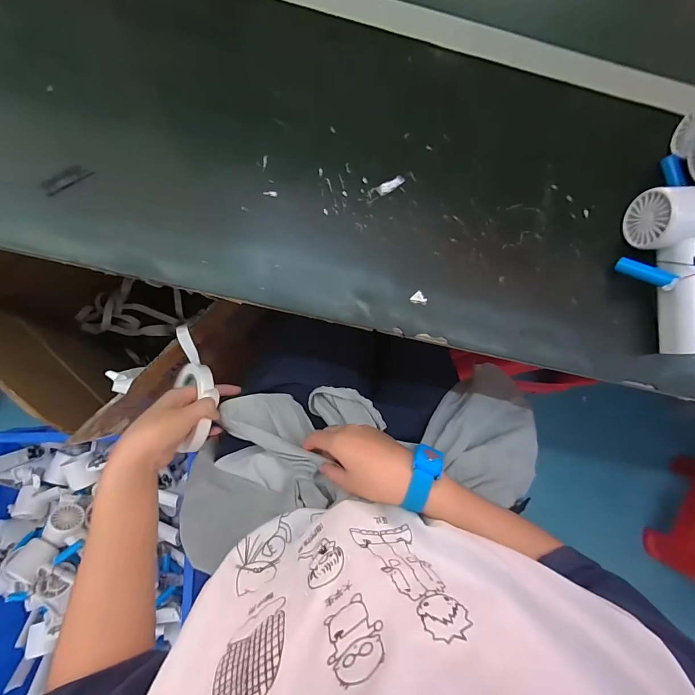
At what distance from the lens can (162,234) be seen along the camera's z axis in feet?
1.06

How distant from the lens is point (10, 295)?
2.121 ft

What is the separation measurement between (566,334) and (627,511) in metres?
1.38

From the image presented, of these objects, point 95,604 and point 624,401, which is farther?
point 624,401

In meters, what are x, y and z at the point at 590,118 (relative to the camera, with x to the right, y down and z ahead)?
(0.257, -0.243, 0.370)

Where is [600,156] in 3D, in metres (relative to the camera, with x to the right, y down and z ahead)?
(0.271, -0.204, 0.374)

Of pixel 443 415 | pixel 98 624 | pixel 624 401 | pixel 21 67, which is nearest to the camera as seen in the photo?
pixel 98 624

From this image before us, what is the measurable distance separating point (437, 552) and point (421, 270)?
0.25 metres

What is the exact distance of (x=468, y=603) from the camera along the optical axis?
222 millimetres

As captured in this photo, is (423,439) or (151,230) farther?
(423,439)

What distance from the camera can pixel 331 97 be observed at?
1.129 feet

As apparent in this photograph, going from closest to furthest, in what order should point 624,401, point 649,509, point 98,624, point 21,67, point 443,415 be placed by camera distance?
point 98,624
point 21,67
point 443,415
point 624,401
point 649,509

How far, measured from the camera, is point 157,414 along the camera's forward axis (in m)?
0.37

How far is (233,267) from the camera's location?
325mm

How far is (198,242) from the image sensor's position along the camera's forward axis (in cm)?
32.5

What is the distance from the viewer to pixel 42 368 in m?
0.54

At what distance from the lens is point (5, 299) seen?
0.64 meters

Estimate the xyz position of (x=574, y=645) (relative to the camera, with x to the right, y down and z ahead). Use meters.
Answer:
(0.128, 0.168, 0.197)

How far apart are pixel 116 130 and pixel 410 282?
31.1 centimetres

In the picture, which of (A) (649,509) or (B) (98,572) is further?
(A) (649,509)

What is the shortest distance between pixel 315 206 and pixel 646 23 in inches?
69.66

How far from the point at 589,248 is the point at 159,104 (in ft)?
1.47

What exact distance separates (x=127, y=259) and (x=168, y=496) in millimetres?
606
